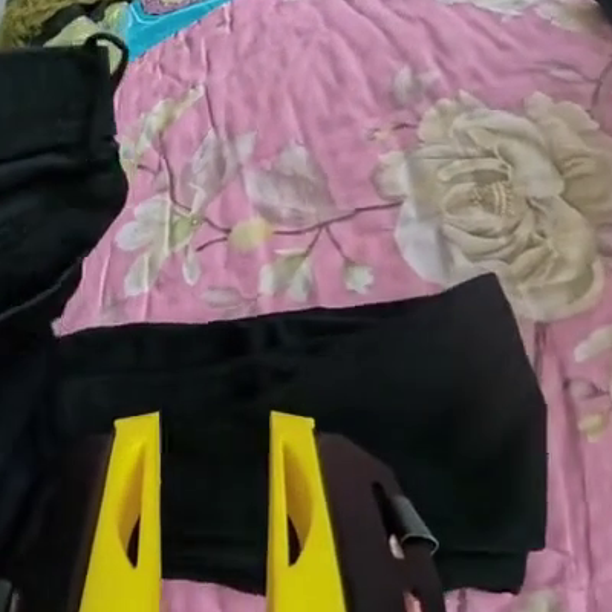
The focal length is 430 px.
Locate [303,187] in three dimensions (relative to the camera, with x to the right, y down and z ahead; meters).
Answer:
(0.001, -0.094, 0.344)

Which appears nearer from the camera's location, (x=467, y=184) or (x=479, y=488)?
(x=479, y=488)

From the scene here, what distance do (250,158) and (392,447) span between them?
0.882ft

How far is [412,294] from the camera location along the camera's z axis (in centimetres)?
28.0

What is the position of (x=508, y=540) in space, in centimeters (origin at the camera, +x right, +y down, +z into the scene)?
(10.7, 10.7, 18.3)

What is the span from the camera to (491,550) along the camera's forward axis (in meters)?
0.183

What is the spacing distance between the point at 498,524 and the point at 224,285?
0.795ft

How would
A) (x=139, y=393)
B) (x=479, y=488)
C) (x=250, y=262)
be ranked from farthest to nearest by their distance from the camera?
1. (x=250, y=262)
2. (x=139, y=393)
3. (x=479, y=488)

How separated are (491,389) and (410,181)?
16.6 centimetres

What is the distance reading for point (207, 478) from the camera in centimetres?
24.2

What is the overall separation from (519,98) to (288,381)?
0.918ft

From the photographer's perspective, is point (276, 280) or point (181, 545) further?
point (276, 280)

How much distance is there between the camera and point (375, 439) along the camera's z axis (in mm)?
224

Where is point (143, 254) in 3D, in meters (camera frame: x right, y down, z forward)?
(-0.140, -0.049, 0.363)

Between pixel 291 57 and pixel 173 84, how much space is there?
0.486ft

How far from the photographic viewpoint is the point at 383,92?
350 millimetres

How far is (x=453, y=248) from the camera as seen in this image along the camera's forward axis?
284 millimetres

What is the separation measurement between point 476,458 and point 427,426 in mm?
30

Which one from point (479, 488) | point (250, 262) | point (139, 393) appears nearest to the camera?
point (479, 488)

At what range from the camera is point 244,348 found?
0.269 m

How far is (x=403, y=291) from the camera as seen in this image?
0.927 feet

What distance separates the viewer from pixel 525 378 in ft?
0.692

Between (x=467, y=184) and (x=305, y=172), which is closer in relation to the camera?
(x=467, y=184)
